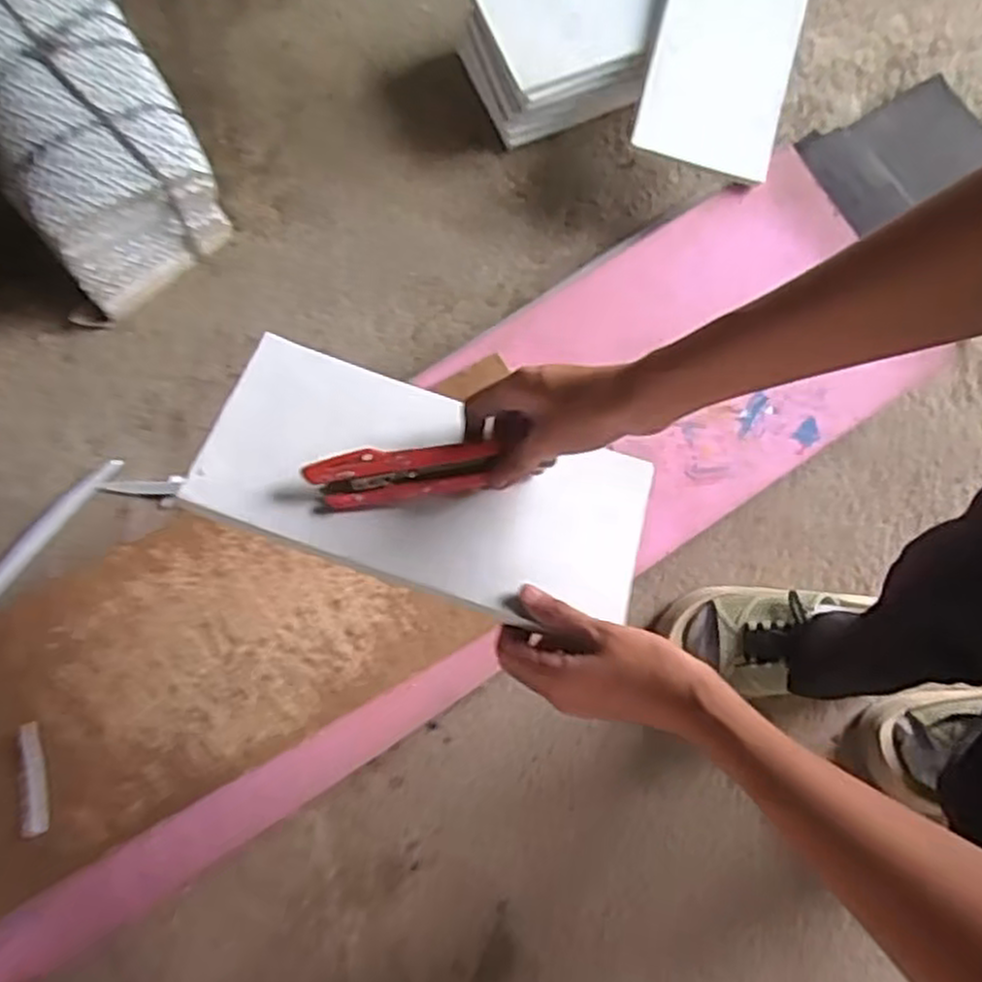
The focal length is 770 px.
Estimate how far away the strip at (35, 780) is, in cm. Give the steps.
Edges: (31, 721), (35, 837)
Physical span ≈ 9.6 cm
Span in the image = √((35 − 31)² + (837 − 721)²) = 116 px
Distance = focal length × physical span ÷ span in the image = 770 × 9.6 ÷ 116 = 63.7 cm
